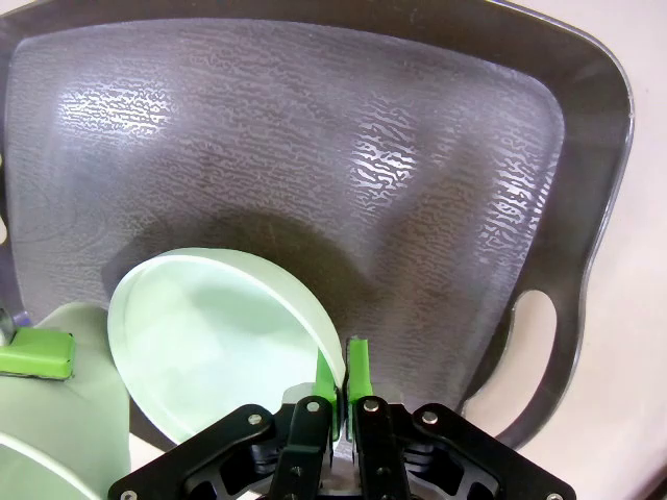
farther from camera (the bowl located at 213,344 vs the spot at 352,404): the bowl located at 213,344
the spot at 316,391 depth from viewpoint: 0.114 m
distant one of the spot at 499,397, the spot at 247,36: the spot at 499,397
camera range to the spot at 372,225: 0.161 m
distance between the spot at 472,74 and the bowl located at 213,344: 0.162 m
